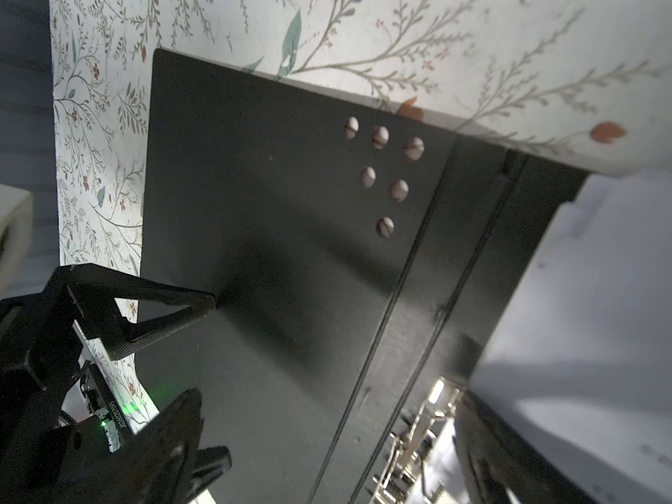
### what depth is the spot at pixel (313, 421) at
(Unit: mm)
156

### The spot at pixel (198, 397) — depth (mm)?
93

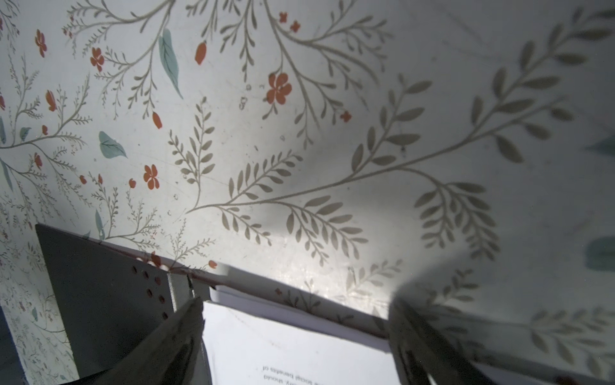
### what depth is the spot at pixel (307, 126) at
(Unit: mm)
94

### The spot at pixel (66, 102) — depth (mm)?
170

